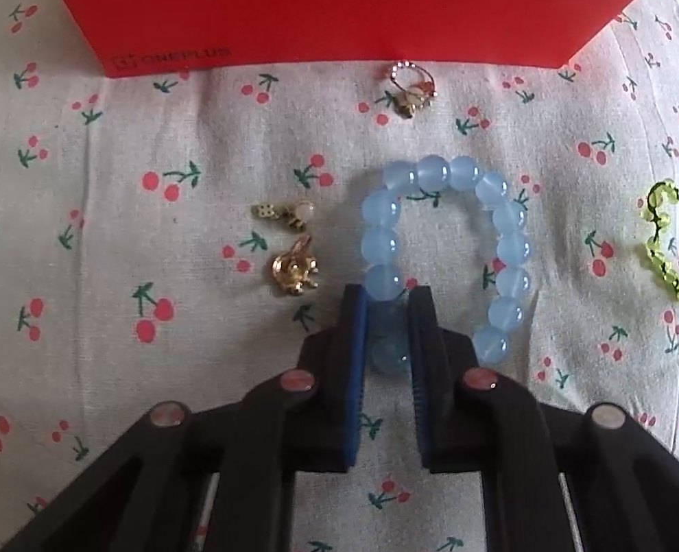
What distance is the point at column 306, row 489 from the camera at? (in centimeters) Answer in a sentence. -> The depth of the point at column 306, row 489 is 11.5 cm.
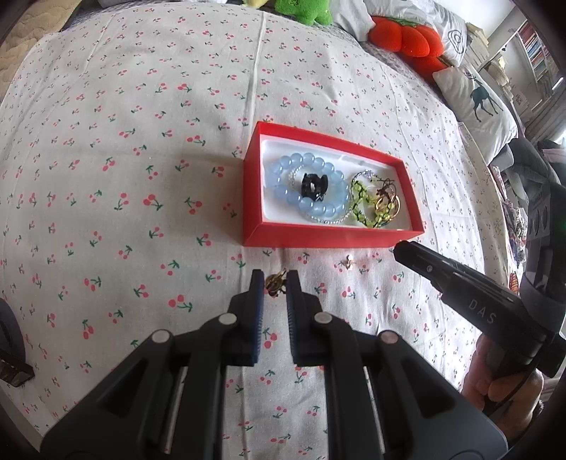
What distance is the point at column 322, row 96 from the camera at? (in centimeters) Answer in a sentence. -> The depth of the point at column 322, row 96 is 27.8 cm.
